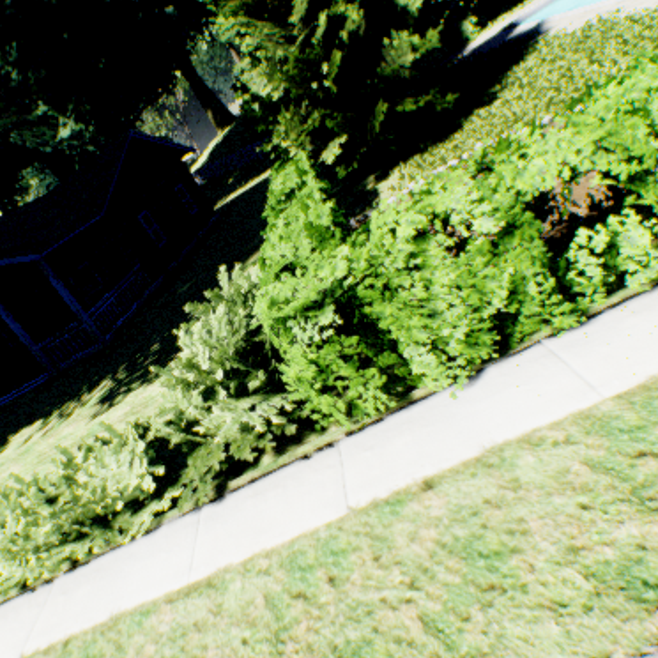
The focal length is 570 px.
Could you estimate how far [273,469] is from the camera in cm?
628

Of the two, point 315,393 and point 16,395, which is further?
point 16,395

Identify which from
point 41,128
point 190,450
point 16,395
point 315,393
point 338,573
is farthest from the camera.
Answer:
point 41,128

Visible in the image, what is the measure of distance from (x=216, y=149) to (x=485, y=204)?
56371 millimetres

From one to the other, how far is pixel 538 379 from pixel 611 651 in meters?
2.56

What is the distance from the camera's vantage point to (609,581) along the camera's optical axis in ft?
11.6

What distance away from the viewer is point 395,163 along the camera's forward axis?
54.8 feet

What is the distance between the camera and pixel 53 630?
568 cm

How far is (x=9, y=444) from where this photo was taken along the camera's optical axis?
13.7 metres

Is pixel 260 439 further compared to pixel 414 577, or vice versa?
pixel 260 439

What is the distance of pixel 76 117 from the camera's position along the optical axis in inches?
1188

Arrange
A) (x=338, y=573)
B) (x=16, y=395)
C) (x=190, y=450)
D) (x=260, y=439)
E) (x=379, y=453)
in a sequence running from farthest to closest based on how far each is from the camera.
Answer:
(x=16, y=395) → (x=190, y=450) → (x=260, y=439) → (x=379, y=453) → (x=338, y=573)

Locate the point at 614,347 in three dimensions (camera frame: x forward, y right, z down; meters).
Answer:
(5.30, 2.37, 0.17)

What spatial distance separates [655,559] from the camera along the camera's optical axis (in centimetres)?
353

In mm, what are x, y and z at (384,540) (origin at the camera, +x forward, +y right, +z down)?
(4595, 409, 1688)

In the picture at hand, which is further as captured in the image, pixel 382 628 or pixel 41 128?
pixel 41 128

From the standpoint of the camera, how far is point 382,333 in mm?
6014

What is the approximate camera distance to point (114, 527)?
21.6 ft

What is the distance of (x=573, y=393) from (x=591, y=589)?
1858 millimetres

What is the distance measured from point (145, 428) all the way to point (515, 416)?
4703 millimetres

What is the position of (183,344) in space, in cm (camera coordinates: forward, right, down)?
(781, -210, 22)

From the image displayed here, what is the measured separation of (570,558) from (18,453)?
41.6 ft

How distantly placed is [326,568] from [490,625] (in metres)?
1.43
